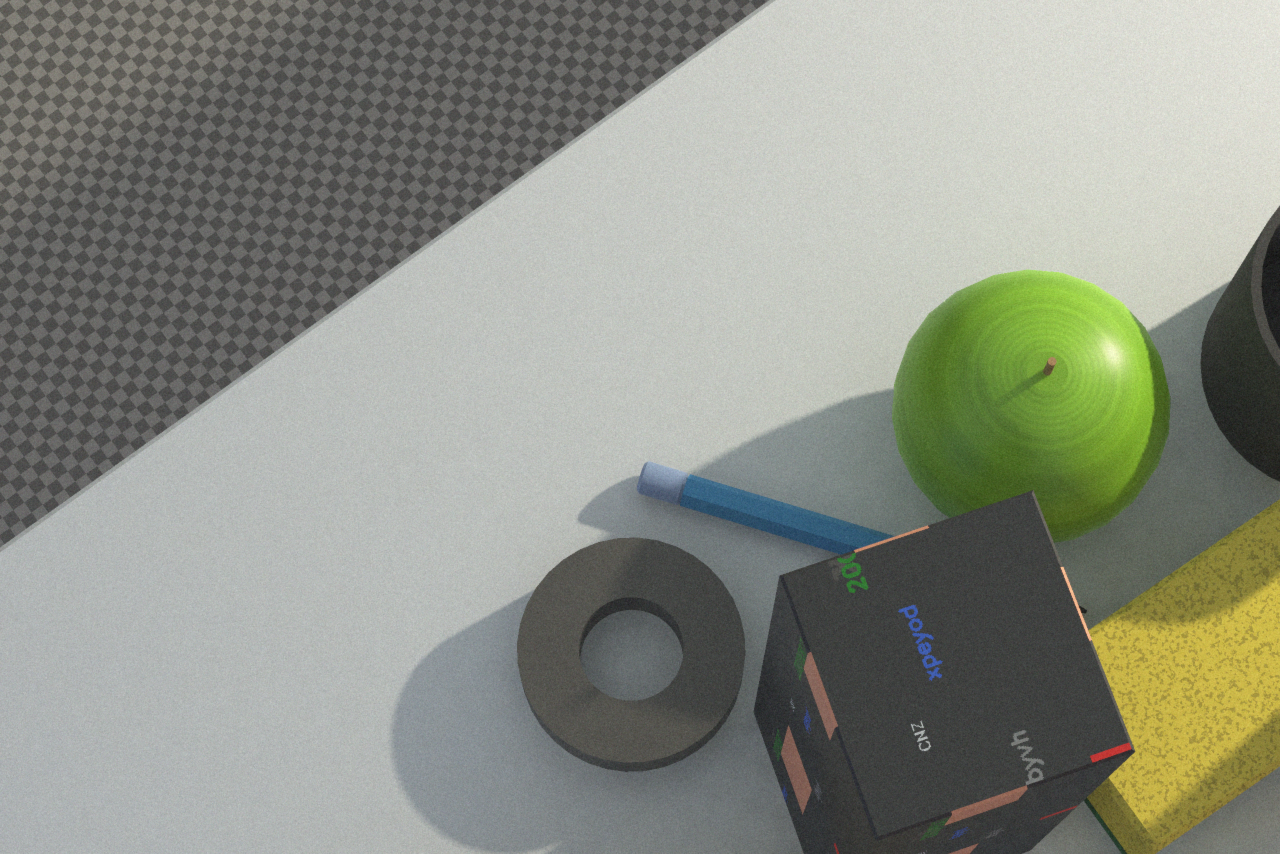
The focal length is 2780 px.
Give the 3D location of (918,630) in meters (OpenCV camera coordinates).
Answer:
(0.067, 0.049, 0.665)

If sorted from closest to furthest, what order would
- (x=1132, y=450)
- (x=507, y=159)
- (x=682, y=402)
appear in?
(x=1132, y=450) → (x=682, y=402) → (x=507, y=159)

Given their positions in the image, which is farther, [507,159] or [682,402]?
[507,159]

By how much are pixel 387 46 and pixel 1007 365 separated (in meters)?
1.09

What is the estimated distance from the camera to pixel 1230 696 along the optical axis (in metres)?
0.82

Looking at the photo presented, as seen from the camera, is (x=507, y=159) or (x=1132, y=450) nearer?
(x=1132, y=450)

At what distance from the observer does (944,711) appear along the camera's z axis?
2.166ft

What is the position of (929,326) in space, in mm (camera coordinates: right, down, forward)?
(87, -30, 834)

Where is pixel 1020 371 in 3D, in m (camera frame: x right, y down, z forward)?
(0.111, -0.016, 0.808)

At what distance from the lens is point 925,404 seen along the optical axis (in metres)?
0.82

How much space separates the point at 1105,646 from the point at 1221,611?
3.6 cm

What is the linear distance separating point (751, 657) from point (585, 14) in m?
1.04

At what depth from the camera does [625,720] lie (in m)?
0.84

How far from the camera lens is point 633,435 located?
0.88 meters

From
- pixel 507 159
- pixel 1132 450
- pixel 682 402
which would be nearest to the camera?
pixel 1132 450

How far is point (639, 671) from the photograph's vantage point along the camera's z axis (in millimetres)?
863

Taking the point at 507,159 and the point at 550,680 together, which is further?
the point at 507,159

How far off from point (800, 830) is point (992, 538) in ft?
0.62

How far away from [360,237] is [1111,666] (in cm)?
105.5

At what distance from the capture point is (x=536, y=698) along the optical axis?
33.12 inches

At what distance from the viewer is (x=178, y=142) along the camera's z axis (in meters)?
1.82

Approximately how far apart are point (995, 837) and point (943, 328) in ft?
0.52

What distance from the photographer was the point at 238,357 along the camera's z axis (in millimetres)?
1785
